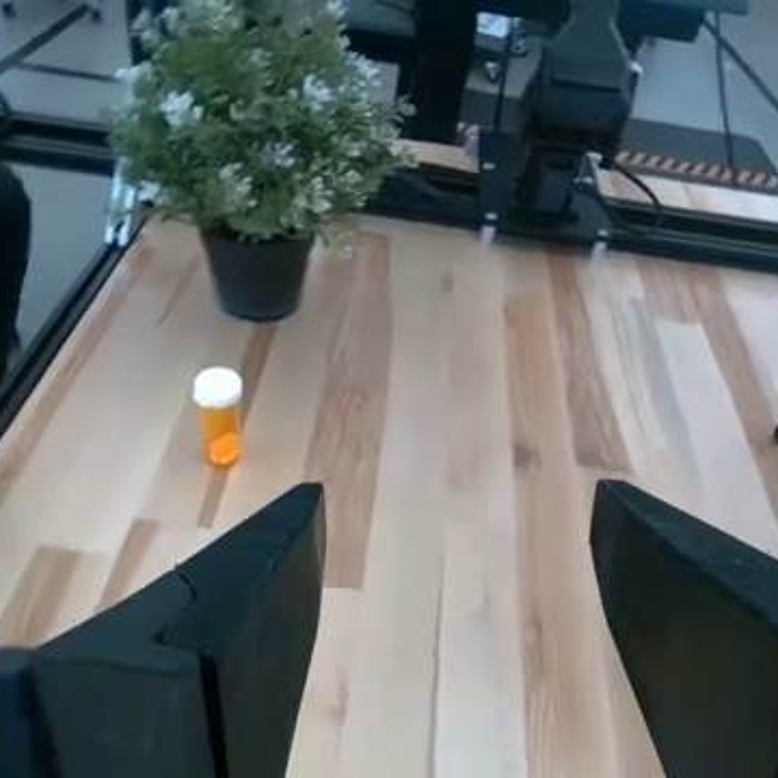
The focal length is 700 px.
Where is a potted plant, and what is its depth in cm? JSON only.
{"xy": [253, 126], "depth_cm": 41.3}
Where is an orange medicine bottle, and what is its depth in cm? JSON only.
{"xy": [217, 396], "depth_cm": 39.7}
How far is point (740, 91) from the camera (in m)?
3.891
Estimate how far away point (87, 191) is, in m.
0.662
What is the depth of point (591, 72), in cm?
57.9
